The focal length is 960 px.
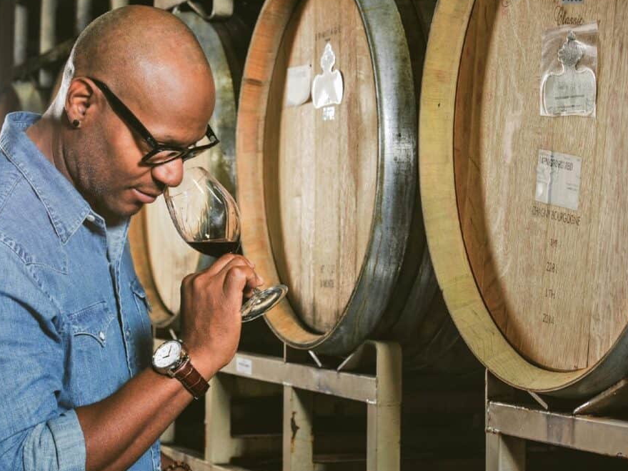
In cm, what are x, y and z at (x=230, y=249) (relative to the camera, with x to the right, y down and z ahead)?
(-20, 3, 230)

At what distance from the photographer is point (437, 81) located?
2277 mm

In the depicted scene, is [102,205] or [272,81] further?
[272,81]

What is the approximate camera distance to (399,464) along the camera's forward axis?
2.54 meters

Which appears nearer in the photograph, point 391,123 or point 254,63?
point 391,123

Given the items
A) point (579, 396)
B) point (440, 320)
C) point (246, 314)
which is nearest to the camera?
point (579, 396)

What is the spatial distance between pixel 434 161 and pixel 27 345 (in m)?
1.04

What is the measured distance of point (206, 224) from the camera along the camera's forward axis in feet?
7.46

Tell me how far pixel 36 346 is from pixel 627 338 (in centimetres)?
106

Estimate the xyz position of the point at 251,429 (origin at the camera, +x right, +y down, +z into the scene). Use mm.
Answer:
(-232, 726, 3590)

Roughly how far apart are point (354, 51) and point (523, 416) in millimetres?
1108

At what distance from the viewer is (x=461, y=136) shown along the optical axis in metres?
2.29

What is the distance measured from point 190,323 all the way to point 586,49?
966 millimetres

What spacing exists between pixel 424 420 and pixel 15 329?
1921mm

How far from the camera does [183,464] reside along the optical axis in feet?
8.21

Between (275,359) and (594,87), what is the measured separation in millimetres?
1444

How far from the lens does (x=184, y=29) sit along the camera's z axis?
2.02 metres

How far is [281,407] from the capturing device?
3754mm

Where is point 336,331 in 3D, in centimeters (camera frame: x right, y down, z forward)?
(6, 25, 251)

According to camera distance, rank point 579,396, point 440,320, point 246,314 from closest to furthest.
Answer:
point 579,396, point 246,314, point 440,320

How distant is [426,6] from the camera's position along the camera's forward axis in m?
2.47

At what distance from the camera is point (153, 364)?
187cm
